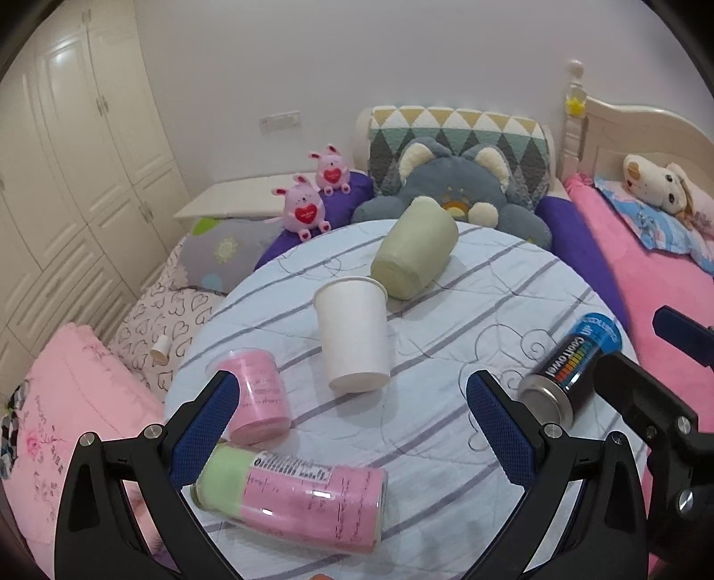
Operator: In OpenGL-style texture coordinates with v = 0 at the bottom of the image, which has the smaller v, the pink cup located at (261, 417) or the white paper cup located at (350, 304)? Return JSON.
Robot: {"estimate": "the pink cup"}
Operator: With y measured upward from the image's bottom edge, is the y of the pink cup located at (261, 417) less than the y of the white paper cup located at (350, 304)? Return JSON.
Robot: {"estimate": "yes"}
